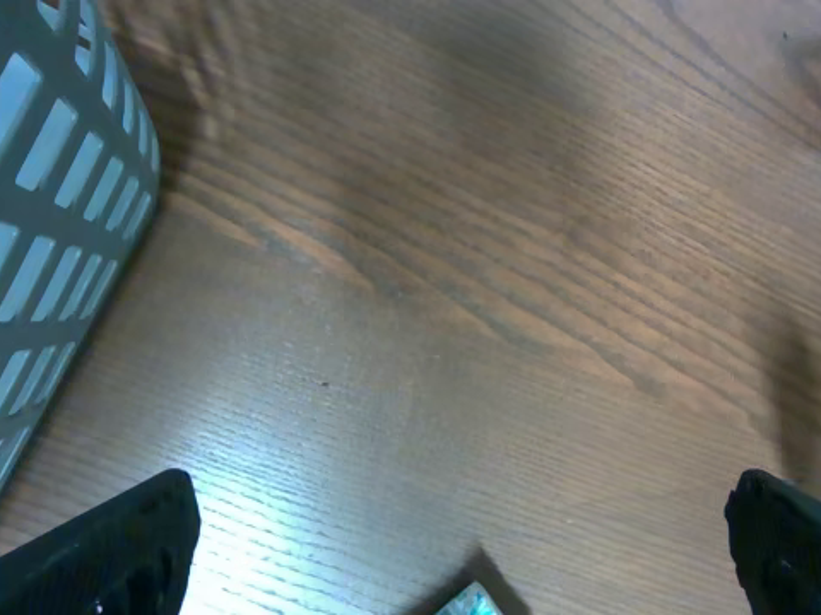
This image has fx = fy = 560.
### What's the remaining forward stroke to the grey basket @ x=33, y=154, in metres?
Approx. 0.066 metres.

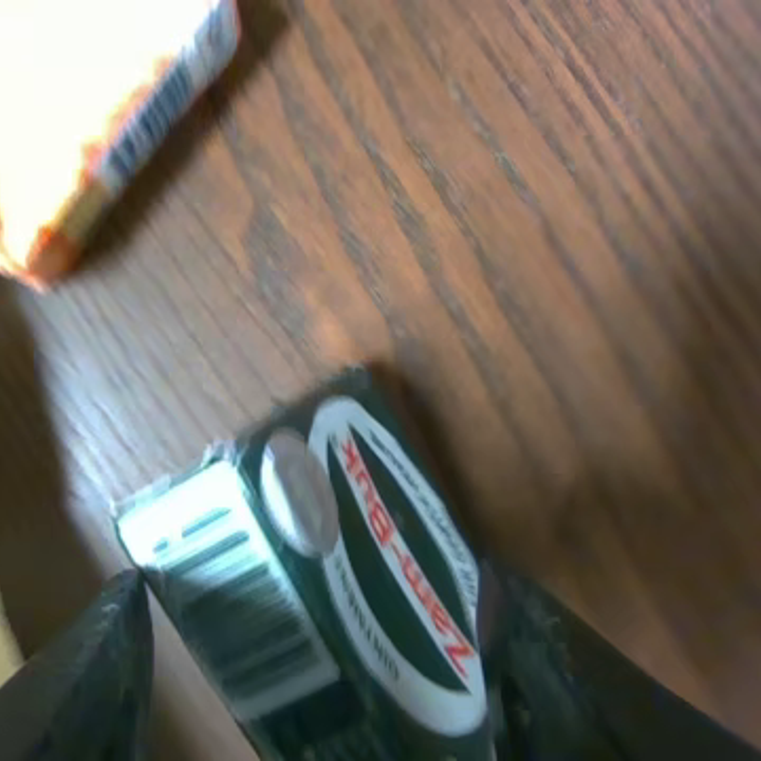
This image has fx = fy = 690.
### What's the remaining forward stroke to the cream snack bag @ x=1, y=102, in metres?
Approx. 0.061 metres.

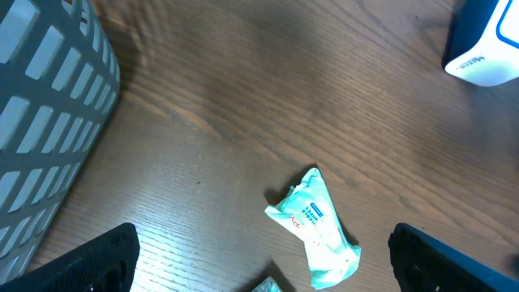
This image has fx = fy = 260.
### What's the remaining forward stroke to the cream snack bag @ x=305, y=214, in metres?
Approx. 0.146 metres.

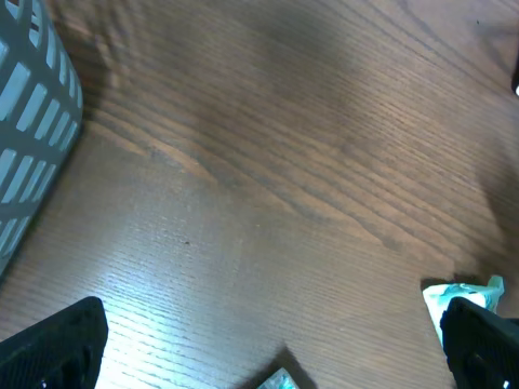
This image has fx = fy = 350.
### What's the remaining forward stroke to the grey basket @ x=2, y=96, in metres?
Approx. 0.066 metres.

